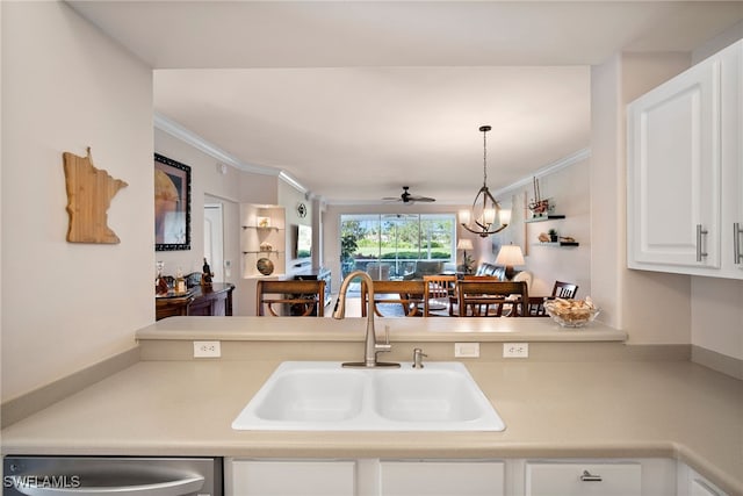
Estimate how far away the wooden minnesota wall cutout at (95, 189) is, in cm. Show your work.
Endpoints: (88, 146), (94, 244)
Actual size ≈ 36.2 cm
Size in the image = sqrt((94 - 88)^2 + (244 - 146)^2) = 98 px
Focal length ≈ 360 px
Distance from the camera = focal length * actual size / size in the image = 360 * 36.2 / 98 = 133.0 cm
